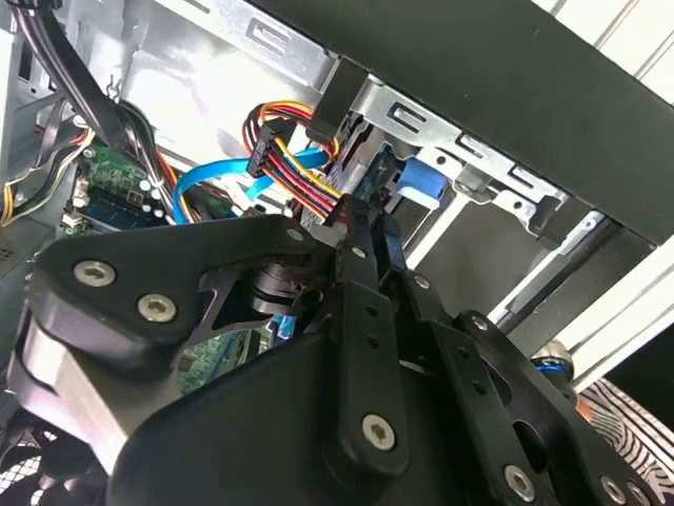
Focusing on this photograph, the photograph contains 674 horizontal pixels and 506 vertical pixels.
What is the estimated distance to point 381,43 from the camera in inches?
4.49

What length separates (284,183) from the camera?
6.31 inches

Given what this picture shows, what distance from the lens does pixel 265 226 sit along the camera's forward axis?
0.107 m

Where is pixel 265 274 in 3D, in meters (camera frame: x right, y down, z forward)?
(-0.018, 0.006, 0.106)

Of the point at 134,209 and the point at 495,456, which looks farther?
the point at 134,209

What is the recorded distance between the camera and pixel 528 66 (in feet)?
0.384

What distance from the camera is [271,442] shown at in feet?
0.205

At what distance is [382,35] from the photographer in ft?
0.370

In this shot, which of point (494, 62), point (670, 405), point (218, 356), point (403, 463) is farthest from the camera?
point (670, 405)

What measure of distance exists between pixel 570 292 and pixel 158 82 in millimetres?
280

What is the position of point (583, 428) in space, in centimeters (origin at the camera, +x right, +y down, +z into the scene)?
(5.5, 3.9, 9.1)

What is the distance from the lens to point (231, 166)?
18.4 centimetres

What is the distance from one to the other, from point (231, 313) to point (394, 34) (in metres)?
0.086

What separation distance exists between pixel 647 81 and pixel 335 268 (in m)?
0.305

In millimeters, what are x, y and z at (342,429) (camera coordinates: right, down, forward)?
(1, 26, 61)

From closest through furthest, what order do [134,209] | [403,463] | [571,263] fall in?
[403,463], [571,263], [134,209]

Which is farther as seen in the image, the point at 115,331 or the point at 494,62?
the point at 494,62

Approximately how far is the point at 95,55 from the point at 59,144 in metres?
0.062

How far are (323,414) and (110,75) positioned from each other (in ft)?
0.759

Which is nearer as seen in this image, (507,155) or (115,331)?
(115,331)

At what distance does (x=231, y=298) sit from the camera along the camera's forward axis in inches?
4.17

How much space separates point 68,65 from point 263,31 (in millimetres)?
96

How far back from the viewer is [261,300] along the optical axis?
0.352 feet
